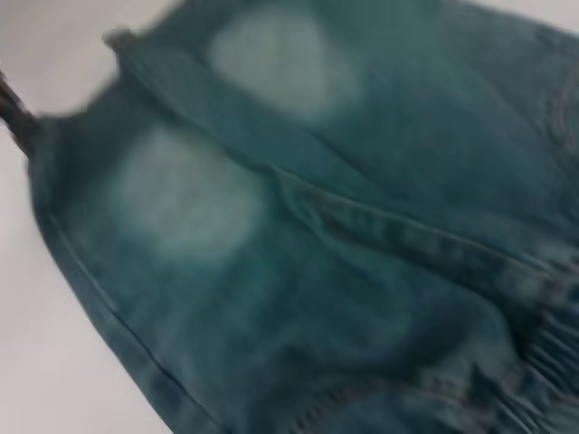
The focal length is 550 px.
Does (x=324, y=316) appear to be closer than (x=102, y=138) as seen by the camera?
Yes

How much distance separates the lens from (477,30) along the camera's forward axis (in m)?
0.392

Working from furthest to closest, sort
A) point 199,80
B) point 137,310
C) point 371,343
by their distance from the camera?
point 199,80 > point 137,310 > point 371,343

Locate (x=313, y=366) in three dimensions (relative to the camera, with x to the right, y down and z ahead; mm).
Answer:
(10, 84, 312)

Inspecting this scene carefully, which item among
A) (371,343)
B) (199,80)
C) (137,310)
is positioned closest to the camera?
(371,343)

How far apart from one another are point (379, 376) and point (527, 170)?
0.147 meters

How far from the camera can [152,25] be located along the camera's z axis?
575 millimetres

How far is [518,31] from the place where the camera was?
37.6 cm

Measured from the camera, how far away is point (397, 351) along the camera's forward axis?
11.67 inches

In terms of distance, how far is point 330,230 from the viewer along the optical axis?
0.356m

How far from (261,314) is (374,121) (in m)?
0.157

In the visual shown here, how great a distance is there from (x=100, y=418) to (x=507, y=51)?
0.359 m

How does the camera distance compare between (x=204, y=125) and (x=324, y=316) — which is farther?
(x=204, y=125)

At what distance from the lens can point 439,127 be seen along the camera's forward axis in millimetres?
363

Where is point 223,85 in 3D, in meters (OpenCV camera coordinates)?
(-0.062, -0.114, 0.471)

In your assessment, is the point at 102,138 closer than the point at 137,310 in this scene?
No

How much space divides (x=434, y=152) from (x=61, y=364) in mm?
296

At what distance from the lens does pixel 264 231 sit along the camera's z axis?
37.9cm

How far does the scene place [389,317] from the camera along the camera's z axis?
30.8cm

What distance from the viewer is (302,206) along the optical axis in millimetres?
373

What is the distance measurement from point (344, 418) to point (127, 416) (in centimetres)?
14.3

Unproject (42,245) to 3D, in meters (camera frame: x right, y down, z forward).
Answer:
(-0.212, 0.023, 0.464)

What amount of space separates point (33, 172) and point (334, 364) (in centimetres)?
36.0
